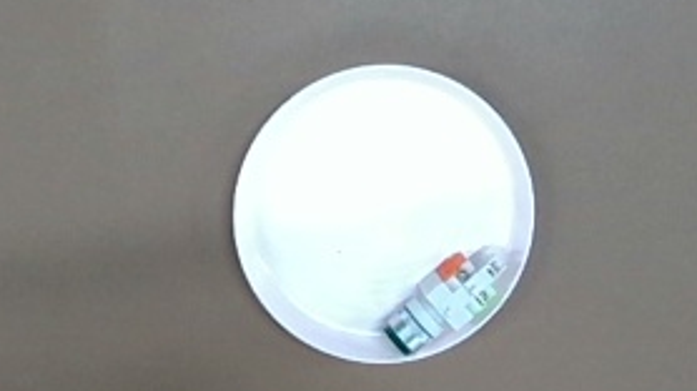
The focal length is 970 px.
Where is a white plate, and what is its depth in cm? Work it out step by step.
Position in the image: (384, 174)
Opposite edges: (234, 214), (532, 214)
Size in the image = 532 - 234 = 298 px
Physical size: about 18.5 cm
Depth = focal length * physical size / size in the image = 970 * 18.5 / 298 = 60.2 cm
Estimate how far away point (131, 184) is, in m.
0.611
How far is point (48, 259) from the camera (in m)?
0.620
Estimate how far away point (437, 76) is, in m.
0.587
